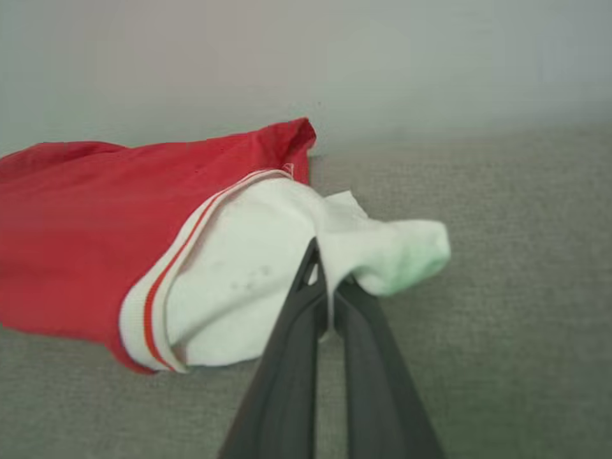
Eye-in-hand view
<question>Could you estimate how far the surface at x=290, y=89 is from the camera (cm)?</question>
<answer>Around 34.1 centimetres</answer>
<question>the camera and the surface at x=139, y=118 more than 30 centimetres apart?</question>
<answer>Yep</answer>
<question>From where this photo was taken, how far away is the surface at x=503, y=322 (cm)?</question>
<answer>Around 12.8 centimetres</answer>
<question>Check: the surface at x=325, y=28 nearer than 20 centimetres to camera?</question>
<answer>Nope</answer>
<question>Relative to the camera, is the surface at x=475, y=208 farther off than the surface at x=185, y=34?</question>
<answer>Nope</answer>
<question>How far apart are the surface at x=258, y=308 and the surface at x=503, y=322 in real space, point to point (cm)?</question>
<answer>Around 10.8 centimetres</answer>
